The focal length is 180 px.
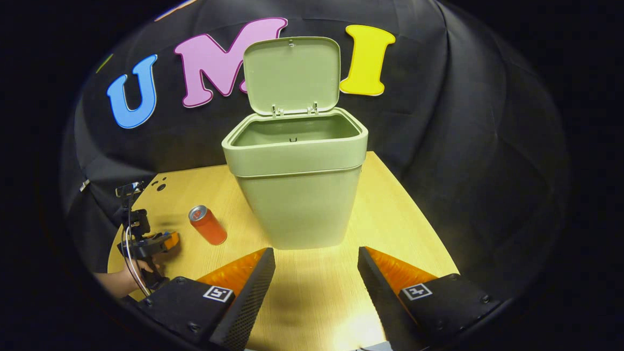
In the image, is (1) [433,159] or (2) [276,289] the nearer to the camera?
(2) [276,289]

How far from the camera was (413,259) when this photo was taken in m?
0.310

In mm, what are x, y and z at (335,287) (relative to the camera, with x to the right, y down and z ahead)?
(46, 254, 279)

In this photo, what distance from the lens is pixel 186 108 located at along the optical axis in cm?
42.5

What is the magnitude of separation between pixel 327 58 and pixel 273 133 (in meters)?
0.227

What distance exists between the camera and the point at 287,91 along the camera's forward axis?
323mm

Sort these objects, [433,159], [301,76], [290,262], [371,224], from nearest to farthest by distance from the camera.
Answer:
[301,76]
[290,262]
[371,224]
[433,159]

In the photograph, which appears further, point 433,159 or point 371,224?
point 433,159

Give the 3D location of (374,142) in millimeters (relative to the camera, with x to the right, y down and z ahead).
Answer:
(253, -152, 663)

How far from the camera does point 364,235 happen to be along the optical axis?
0.389m

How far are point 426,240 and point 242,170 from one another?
453 mm

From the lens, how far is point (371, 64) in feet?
1.345

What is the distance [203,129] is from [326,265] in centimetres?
61.7

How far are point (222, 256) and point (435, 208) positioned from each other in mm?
836

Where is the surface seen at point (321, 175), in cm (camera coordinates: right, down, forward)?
(1.2, 0.0, 22.4)

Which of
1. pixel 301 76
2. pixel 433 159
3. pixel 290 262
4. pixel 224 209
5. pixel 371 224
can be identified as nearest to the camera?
pixel 301 76

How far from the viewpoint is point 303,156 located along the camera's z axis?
20.2 centimetres

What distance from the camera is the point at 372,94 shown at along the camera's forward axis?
19.67 inches

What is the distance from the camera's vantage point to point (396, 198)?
49.0cm

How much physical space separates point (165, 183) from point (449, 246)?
1410 mm

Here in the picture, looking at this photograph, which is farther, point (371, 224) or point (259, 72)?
point (371, 224)

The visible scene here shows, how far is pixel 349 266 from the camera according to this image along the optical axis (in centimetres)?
32.0

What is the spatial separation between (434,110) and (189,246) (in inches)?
39.13
